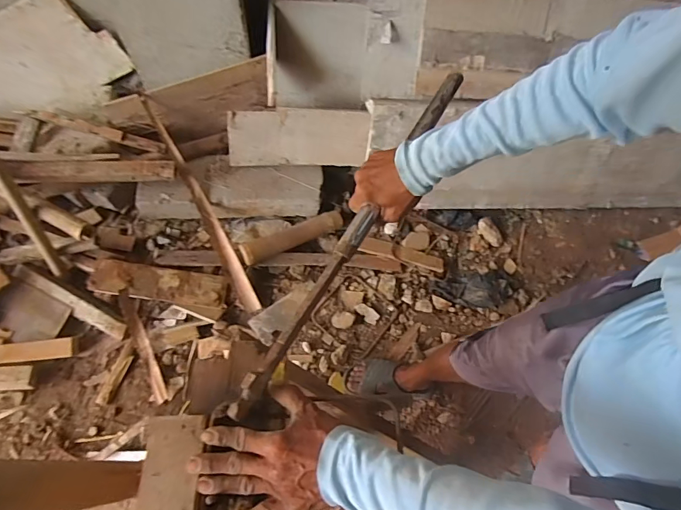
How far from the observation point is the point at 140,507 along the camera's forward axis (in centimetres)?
42.8

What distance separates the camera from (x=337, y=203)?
149.6 cm

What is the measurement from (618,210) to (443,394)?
99.6cm

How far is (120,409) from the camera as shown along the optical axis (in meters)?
1.206

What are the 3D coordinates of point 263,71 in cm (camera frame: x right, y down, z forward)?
(-24.9, -59.3, 137.5)

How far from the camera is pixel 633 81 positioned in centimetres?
34.7

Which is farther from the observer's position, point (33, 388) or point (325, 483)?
point (33, 388)

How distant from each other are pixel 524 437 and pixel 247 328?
88.2 centimetres

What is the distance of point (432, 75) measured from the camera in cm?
127.5

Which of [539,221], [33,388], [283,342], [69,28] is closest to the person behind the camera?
[283,342]

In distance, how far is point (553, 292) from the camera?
1455 mm

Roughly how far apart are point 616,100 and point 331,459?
1.389ft

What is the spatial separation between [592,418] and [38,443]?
4.321 feet

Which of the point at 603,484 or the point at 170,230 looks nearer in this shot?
the point at 603,484

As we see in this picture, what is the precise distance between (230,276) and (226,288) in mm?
38

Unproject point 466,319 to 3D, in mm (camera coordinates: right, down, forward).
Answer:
(408, 209, 1377)

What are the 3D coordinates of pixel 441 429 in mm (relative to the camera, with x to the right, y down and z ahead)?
(293, 508, 1241)

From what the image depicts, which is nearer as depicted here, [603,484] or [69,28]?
[603,484]

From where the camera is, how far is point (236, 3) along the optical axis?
1179mm

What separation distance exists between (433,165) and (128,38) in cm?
116.0

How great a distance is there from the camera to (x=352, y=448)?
1.381 ft

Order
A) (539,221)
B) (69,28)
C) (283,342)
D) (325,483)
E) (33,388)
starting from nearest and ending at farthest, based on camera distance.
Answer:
(325,483), (283,342), (33,388), (69,28), (539,221)

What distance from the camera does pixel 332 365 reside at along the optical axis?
1.292 metres
